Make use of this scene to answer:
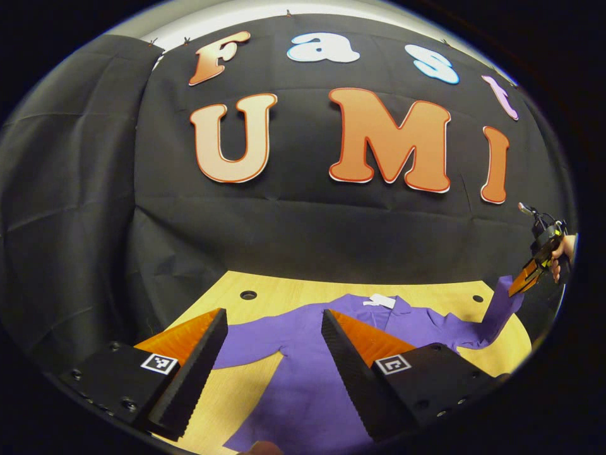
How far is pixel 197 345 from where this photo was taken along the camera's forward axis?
0.08m

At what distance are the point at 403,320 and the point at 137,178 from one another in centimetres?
121.6

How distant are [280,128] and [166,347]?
2.095ft

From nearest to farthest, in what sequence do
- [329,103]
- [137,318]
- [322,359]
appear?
1. [322,359]
2. [329,103]
3. [137,318]

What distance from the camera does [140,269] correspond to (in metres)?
0.69

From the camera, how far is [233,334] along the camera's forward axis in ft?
1.44

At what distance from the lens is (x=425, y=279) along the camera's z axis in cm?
68.9

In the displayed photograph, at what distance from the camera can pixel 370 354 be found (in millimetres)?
85

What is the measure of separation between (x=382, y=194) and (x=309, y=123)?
321mm

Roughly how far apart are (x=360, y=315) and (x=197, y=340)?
1.892 ft

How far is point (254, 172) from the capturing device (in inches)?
24.12

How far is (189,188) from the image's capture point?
0.67 meters

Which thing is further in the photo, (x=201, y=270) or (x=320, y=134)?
(x=201, y=270)

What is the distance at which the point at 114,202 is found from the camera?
54.5 centimetres

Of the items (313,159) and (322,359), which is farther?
(313,159)

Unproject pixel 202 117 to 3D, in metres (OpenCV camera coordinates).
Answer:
(-0.348, -0.466, 0.570)

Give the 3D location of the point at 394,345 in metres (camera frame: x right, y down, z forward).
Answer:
(0.057, 0.077, 0.091)
